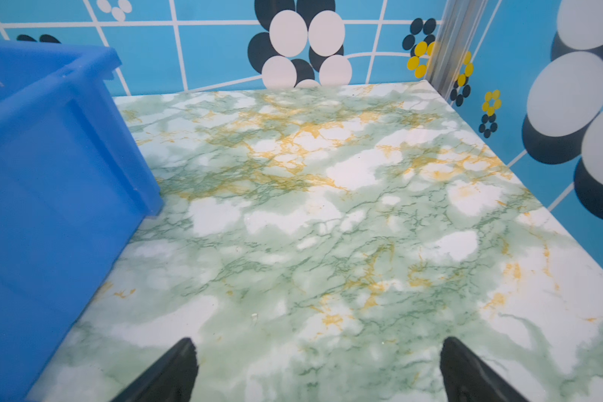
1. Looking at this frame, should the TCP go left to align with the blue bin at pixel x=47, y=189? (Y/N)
Y
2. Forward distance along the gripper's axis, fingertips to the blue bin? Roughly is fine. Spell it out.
six centimetres
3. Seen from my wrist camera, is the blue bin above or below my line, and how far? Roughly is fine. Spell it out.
four centimetres up
